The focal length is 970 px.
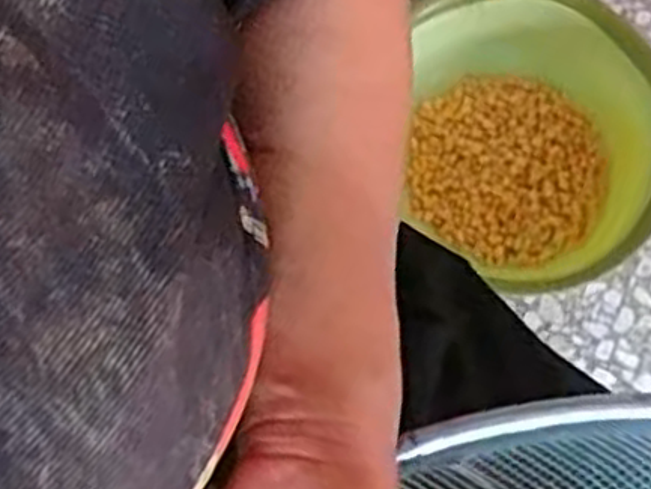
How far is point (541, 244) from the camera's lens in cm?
82.9

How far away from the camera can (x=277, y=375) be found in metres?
0.324

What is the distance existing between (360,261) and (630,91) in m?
0.547

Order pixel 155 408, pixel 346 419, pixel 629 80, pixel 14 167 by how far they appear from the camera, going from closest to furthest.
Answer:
pixel 14 167 < pixel 155 408 < pixel 346 419 < pixel 629 80

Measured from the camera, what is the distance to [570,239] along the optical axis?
2.708 feet

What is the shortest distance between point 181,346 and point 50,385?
0.112 ft

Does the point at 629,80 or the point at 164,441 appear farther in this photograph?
the point at 629,80

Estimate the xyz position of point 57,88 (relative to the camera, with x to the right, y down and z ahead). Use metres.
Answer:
(-0.064, -0.037, 0.232)

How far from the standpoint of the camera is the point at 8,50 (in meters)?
0.221

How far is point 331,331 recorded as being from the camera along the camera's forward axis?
32.5 cm

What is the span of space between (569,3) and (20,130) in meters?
0.649

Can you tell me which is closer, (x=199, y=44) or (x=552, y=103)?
(x=199, y=44)

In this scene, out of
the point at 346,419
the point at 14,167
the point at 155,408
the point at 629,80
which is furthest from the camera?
the point at 629,80

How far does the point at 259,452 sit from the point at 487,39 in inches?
23.68

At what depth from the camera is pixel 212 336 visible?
0.871ft

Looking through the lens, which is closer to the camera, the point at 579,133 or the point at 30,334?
the point at 30,334

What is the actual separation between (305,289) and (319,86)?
79 millimetres

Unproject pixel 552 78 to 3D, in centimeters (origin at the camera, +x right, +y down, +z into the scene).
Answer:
(20.0, -14.6, 84.4)

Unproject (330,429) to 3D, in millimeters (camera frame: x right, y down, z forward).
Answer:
(2, 58, 307)

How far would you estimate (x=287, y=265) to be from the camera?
336 millimetres

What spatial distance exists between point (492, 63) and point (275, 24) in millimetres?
530

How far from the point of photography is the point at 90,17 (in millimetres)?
238

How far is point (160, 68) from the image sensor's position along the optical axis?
0.255m
